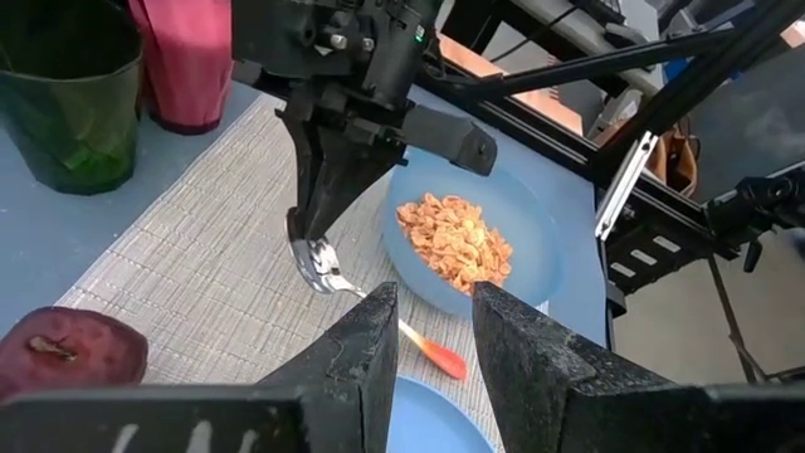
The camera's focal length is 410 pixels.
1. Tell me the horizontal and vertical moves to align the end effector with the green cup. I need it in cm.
left by 22.9 cm, then up by 8.0 cm
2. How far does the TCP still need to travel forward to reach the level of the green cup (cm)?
around 19.1 cm
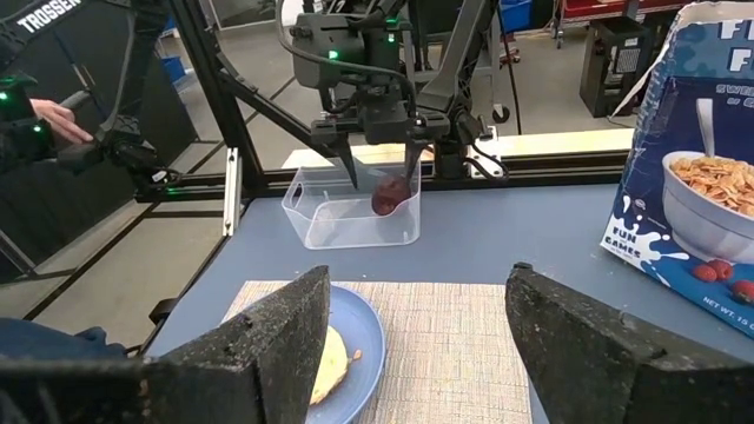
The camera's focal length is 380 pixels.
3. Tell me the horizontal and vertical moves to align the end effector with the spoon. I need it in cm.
right by 27.2 cm, then up by 3.2 cm
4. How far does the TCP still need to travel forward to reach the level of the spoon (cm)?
around 24.5 cm
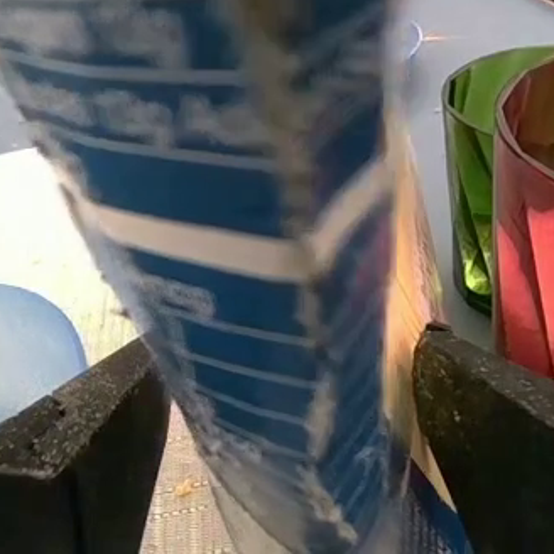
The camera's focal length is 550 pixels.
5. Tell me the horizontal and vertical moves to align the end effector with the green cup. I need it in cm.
right by 9.9 cm, then up by 4.1 cm
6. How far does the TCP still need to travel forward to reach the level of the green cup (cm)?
around 16.2 cm
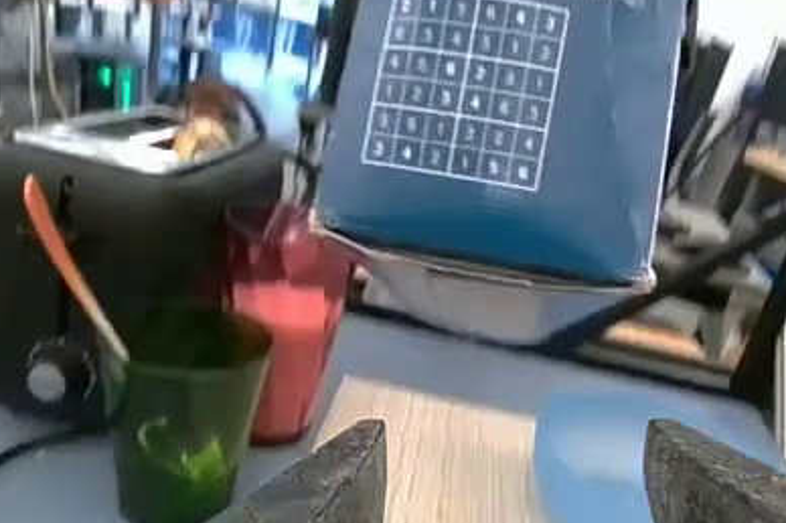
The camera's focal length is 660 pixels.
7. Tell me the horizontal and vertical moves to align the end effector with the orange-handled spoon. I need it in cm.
left by 20.4 cm, then up by 1.8 cm
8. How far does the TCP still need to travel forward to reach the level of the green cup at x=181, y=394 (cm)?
around 19.5 cm
